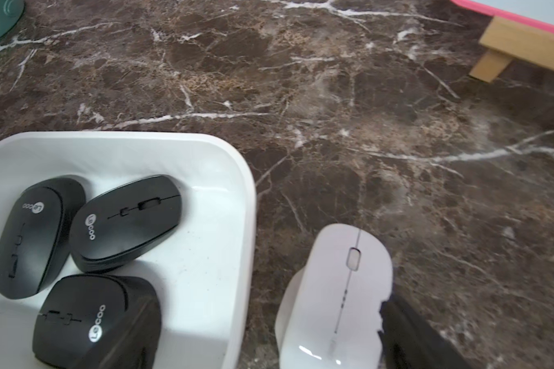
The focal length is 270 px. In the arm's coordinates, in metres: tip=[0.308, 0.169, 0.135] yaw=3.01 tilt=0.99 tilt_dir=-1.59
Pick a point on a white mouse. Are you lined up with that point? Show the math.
White mouse: pixel (329, 322)
Going straight down, the gripper lands at: (290, 318)
Gap right in the image ≈ 0.023 m
Gap up in the image ≈ -0.002 m
Image right, in the arm's axes = (cos(yaw), sin(yaw)) = (cos(3.01), sin(3.01)) = (-0.991, 0.131)
Image up, in the arm's axes = (-sin(yaw), cos(yaw)) = (-0.131, -0.991)
Move = gap right × image right + gap up × image up = 0.023 × (-0.991, 0.131) + (-0.002) × (-0.131, -0.991) = (-0.023, 0.005) m
Goal = tip + move = (0.308, 0.169) + (-0.023, 0.005) = (0.285, 0.174) m
Distance to move = √((-0.023)² + 0.005²) = 0.024 m
Lined up (within 0.02 m)? 0.024 ≥ 0.02, so no
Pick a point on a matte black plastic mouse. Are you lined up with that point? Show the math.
Matte black plastic mouse: pixel (87, 303)
Going straight down, the gripper lands at: (290, 318)
Gap right in the image ≈ -0.145 m
Gap up in the image ≈ 0.008 m
Image right, in the arm's axes = (cos(yaw), sin(yaw)) = (cos(3.01), sin(3.01)) = (-0.991, 0.131)
Image up, in the arm's axes = (-sin(yaw), cos(yaw)) = (-0.131, -0.991)
Move = gap right × image right + gap up × image up = -0.145 × (-0.991, 0.131) + 0.008 × (-0.131, -0.991) = (0.143, -0.027) m
Goal = tip + move = (0.308, 0.169) + (0.143, -0.027) = (0.451, 0.142) m
Distance to move = √(0.143² + (-0.027)²) = 0.146 m
Lined up (within 0.02 m)? 0.146 ≥ 0.02, so no
